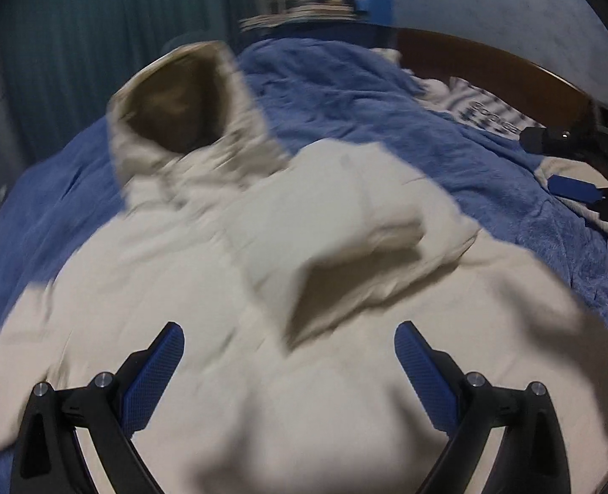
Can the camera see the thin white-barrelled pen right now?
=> no
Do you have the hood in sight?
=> yes
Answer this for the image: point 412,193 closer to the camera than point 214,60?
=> yes
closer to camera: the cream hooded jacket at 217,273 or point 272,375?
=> Point 272,375.
